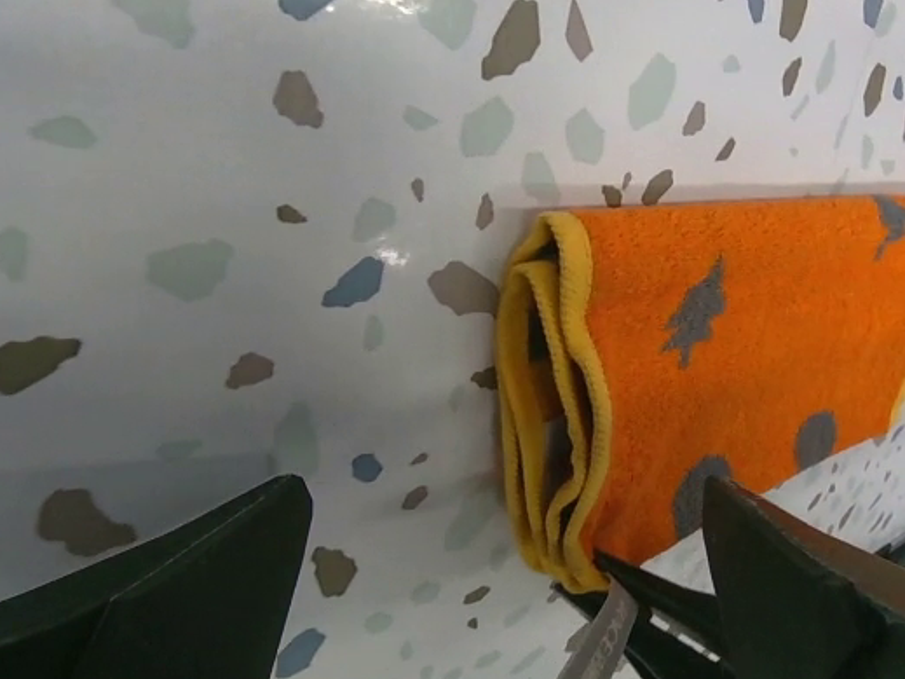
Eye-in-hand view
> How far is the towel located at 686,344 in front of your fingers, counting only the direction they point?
7 cm
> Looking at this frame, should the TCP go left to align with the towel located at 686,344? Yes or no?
no
